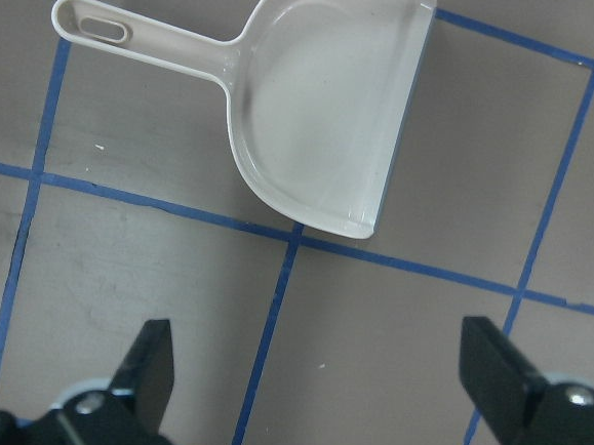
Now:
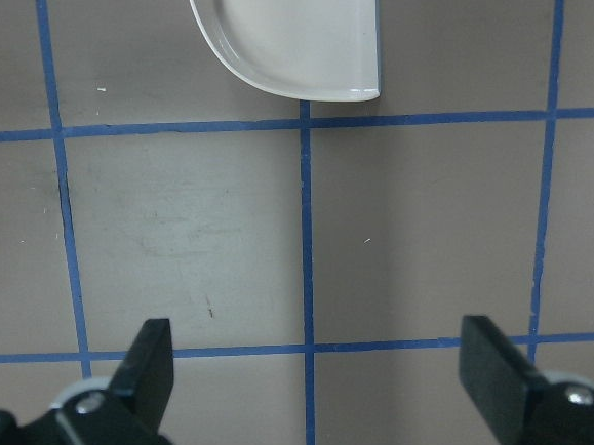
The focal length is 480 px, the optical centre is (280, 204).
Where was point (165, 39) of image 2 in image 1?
[182, 118]
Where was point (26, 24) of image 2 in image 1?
[40, 57]
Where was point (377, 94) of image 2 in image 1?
[370, 233]
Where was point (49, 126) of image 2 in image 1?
[29, 167]
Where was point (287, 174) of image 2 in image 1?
[262, 283]
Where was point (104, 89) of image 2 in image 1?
[102, 147]
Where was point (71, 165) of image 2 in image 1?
[39, 213]
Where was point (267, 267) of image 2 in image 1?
[214, 369]
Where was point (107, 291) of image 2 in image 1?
[34, 353]
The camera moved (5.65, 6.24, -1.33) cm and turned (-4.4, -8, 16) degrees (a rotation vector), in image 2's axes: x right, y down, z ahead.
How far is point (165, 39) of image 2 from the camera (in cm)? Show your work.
Same point in image 1: (182, 118)
Lens distortion: small
Without the rotation = (182, 118) rotated by (4.4, 8, -16) degrees = (224, 103)
Shift in y = 103 - 39 = 64 px
Pixels from centre = 103 - 204 = -101 px
Depth = (focal length · move down - pixels from centre · move ahead) / shift = (480 · 6.24 - (-101) · (-1.33)) / 64 = (2995.2 - 134.33) / 64 = 2860.87 / 64 = 44.7 cm
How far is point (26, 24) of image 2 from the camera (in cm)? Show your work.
Same point in image 1: (40, 57)
Lens distortion: small
Without the rotation = (40, 57) rotated by (4.4, 8, -16) degrees = (80, 87)
Shift in y = 87 - 24 = 63 px
Pixels from centre = 87 - 204 = -117 px
Depth = (focal length · move down - pixels from centre · move ahead) / shift = (480 · 6.24 - (-117) · (-1.33)) / 63 = (2995.2 - 155.61) / 63 = 2839.59 / 63 = 45.1 cm
